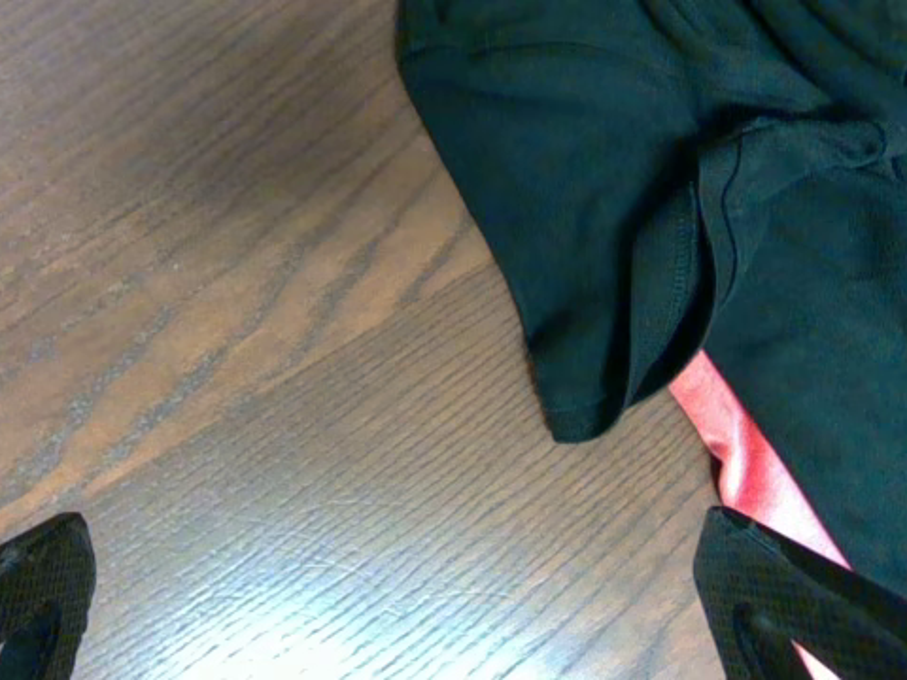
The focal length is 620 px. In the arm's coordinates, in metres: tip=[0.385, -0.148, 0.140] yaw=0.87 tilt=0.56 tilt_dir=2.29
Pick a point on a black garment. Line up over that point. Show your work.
Black garment: at (720, 157)
Spot straight below the gripper: (357, 471)
Error right in the picture: about 0.138 m
Error up in the picture: about 0.122 m
Picture right, in the arm's axes = (cos(yaw), sin(yaw)) = (cos(0.87), sin(0.87)) = (0.645, 0.764)
Picture up, in the arm's axes = (-sin(yaw), cos(yaw)) = (-0.764, 0.645)
Move = error right * picture right + error up * picture up = 0.138 * (0.645, 0.764) + 0.122 * (-0.764, 0.645) = (-0.004, 0.184) m
Target = tip + move = (0.385, -0.148) + (-0.004, 0.184) = (0.381, 0.036) m
Distance to move = sqrt((-0.004)^2 + 0.184^2) = 0.184 m
Already lined up (within 0.02 m)? 0.184 >= 0.02, so no
